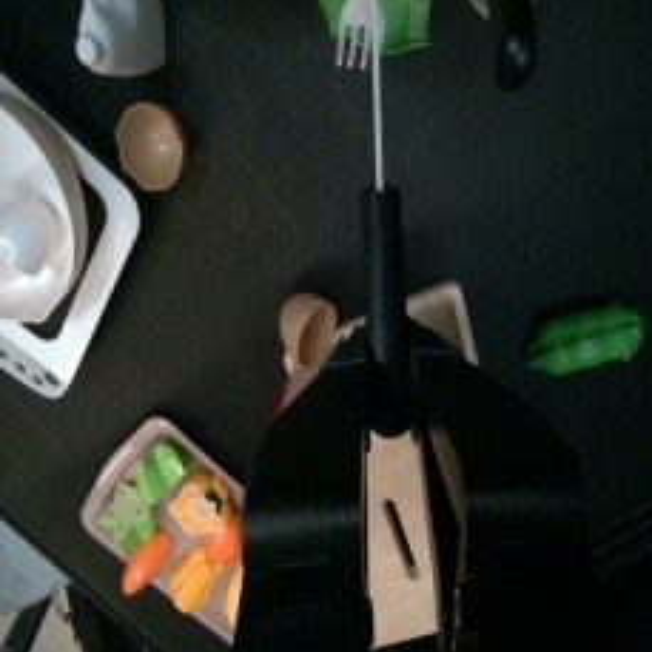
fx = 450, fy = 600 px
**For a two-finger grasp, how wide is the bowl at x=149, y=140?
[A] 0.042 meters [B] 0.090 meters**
[A] 0.042 meters

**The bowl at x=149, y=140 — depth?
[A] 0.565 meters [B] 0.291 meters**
[B] 0.291 meters

